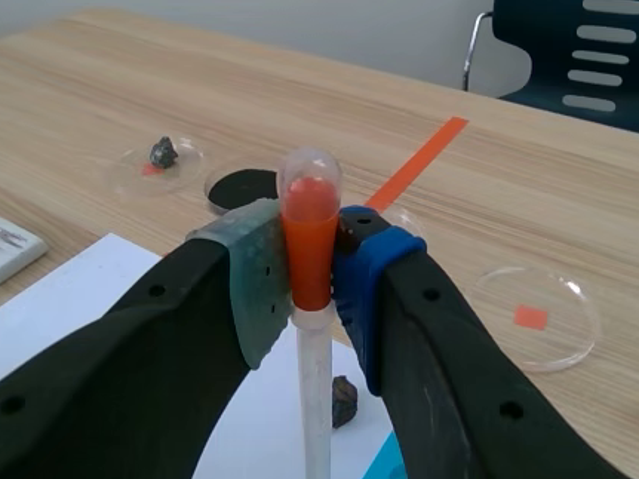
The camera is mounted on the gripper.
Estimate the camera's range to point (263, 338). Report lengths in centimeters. The camera is 11 cm from point (263, 338).
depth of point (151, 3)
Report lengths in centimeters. Around 132 cm.
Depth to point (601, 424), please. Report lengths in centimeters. 33 cm.
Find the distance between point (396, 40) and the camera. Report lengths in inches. Somewhere near 54 in.
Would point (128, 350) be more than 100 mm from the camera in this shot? No.
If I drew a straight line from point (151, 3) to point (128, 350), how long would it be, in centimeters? Estimated: 141 cm.
